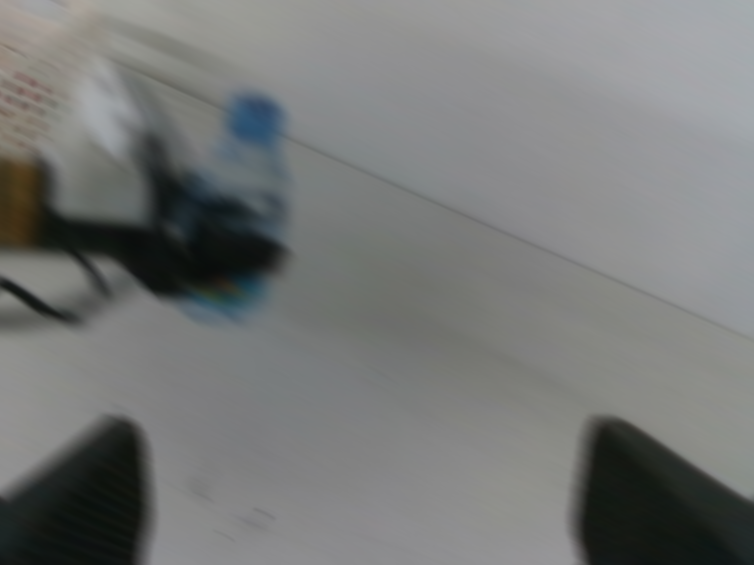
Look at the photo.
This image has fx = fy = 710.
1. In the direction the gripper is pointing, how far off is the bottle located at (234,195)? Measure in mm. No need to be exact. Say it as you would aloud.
Three hundred six millimetres
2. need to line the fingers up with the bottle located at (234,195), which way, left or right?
Left
